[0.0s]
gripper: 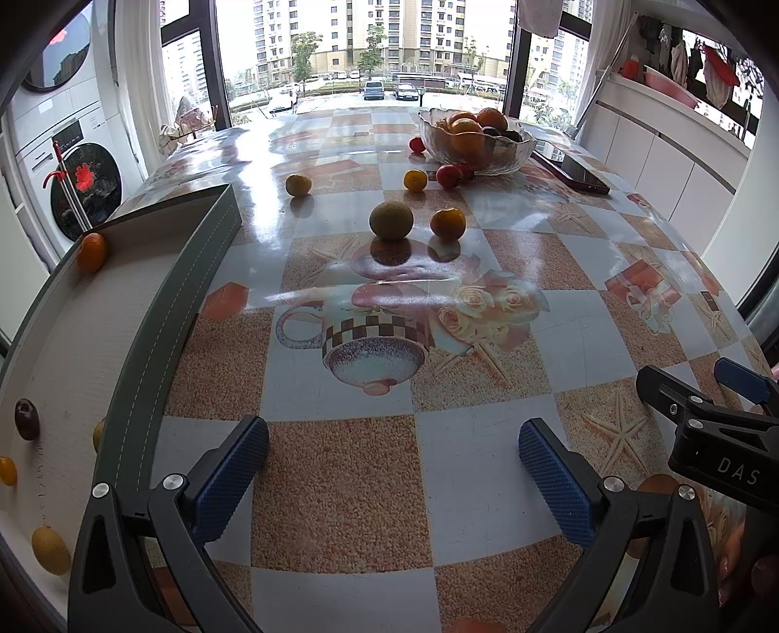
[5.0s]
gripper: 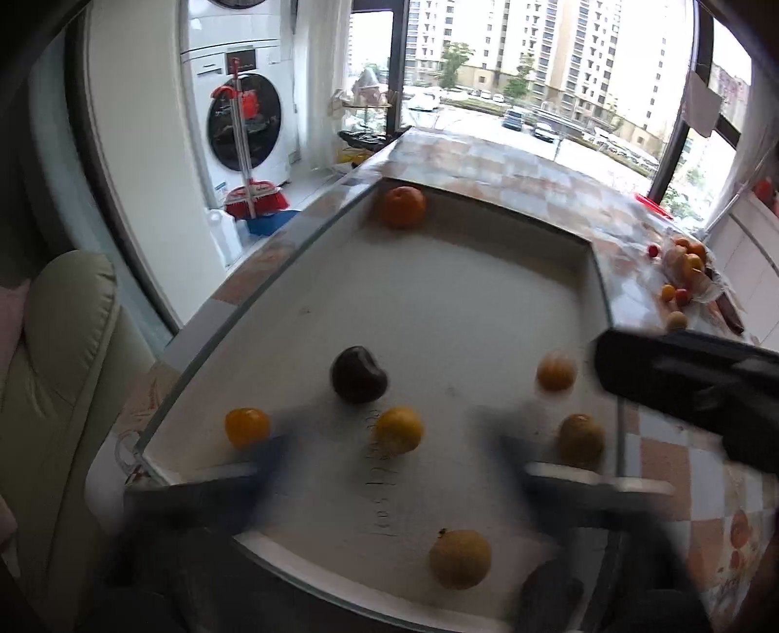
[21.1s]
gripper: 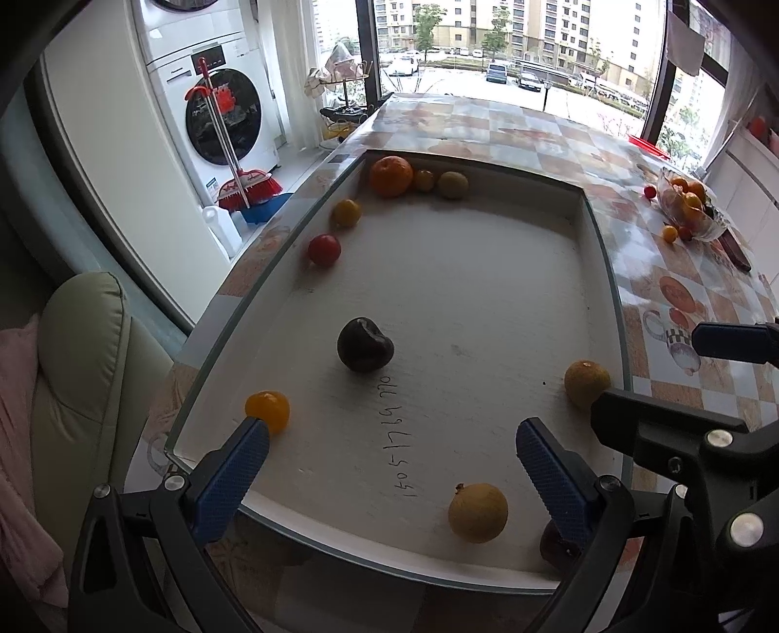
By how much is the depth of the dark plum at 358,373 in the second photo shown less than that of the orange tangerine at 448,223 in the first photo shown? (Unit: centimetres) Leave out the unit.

4.0

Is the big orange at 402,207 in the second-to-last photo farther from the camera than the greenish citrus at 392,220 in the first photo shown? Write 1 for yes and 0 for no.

1

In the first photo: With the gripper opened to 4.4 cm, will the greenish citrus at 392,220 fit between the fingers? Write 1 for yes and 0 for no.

1

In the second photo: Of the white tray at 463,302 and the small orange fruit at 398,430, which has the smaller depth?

small orange fruit

